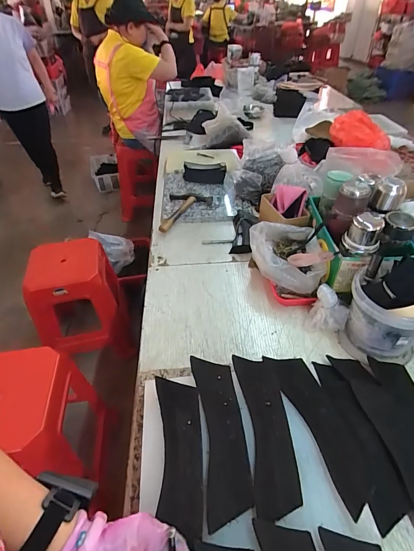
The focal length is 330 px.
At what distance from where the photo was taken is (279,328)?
739 mm

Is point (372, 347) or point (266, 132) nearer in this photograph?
point (372, 347)

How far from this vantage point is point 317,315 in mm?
722

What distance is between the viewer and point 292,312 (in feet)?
2.516

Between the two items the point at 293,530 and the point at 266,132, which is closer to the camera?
the point at 293,530

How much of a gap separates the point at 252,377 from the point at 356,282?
0.978 feet

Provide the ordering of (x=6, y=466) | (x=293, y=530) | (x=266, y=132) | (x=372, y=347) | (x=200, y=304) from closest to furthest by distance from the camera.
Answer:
(x=6, y=466), (x=293, y=530), (x=372, y=347), (x=200, y=304), (x=266, y=132)

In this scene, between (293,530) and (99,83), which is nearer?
(293,530)

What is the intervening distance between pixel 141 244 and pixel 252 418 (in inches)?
64.61

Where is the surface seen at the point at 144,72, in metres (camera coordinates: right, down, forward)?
(-0.346, -1.121, 1.798)

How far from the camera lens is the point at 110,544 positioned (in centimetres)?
32.1

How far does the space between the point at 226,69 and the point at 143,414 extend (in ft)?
8.674

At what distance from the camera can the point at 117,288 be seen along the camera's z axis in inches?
64.16

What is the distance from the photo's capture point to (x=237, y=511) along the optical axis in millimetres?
413

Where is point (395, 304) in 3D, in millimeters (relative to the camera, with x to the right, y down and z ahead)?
(343, 53, 593)

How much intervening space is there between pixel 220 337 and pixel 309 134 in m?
1.011

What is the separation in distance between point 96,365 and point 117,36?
1.783 metres

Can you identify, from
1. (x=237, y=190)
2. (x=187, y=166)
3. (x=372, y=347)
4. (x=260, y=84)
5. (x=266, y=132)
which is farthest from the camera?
(x=260, y=84)

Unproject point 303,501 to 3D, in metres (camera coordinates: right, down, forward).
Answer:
(0.124, 0.291, 0.418)

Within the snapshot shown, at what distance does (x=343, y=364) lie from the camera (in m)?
0.650

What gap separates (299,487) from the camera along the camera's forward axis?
42.7 cm

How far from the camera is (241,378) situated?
21.63 inches

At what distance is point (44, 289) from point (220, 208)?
0.757 m
